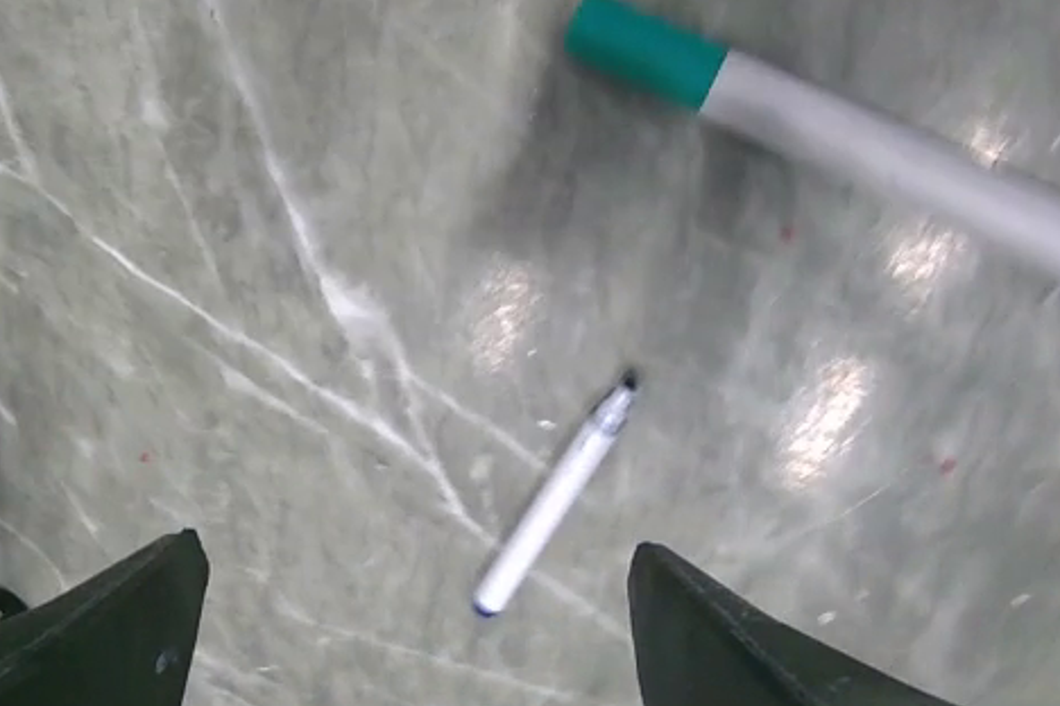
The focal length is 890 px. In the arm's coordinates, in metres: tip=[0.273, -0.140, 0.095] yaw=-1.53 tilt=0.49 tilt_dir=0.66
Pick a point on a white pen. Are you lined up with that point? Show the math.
White pen: pixel (603, 426)
Going straight down, the gripper lands at: (535, 373)
Gap right in the picture ≈ 0.019 m
Gap up in the picture ≈ -0.011 m
Picture right, in the arm's axes = (cos(yaw), sin(yaw)) = (cos(-1.53), sin(-1.53)) = (0.041, -0.999)
Picture up, in the arm's axes = (-sin(yaw), cos(yaw)) = (0.999, 0.041)
Move = gap right × picture right + gap up × picture up = 0.019 × (0.041, -0.999) + (-0.011) × (0.999, 0.041) = (-0.010, -0.019) m
Goal = tip + move = (0.273, -0.140) + (-0.010, -0.019) = (0.263, -0.159) m
Distance to move = √((-0.010)² + (-0.019)²) = 0.021 m
Lined up (within 0.02 m)? 0.021 ≥ 0.02, so no
